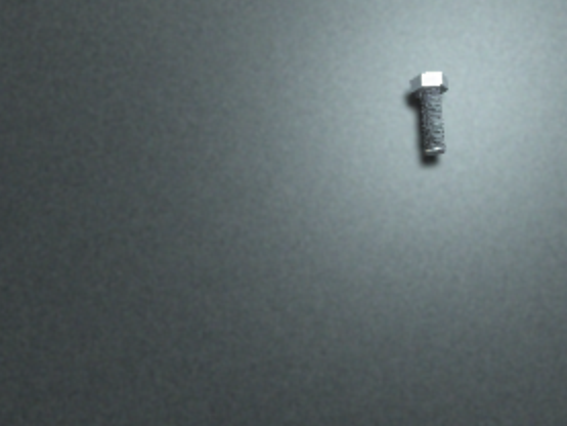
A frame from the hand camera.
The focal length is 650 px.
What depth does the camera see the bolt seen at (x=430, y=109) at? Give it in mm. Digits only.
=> 188
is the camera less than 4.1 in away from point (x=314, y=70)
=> No.
